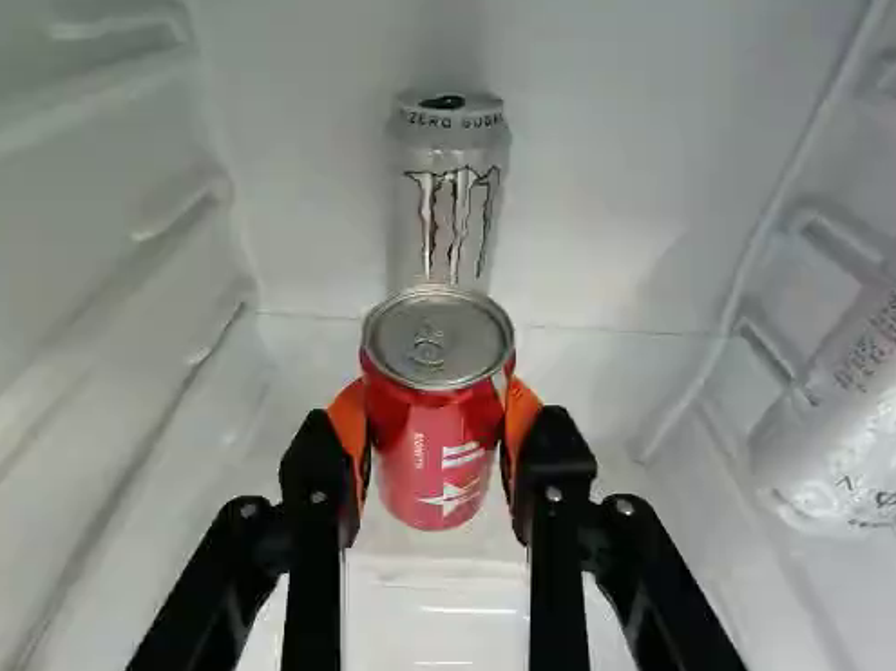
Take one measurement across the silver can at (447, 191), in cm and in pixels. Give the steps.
Physical span: about 5.6 cm
Endpoints: (393, 191), (502, 191)
Apparent span = 502 - 393 = 109 px
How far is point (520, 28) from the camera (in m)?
0.231
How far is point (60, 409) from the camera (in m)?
0.173
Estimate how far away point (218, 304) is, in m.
0.286
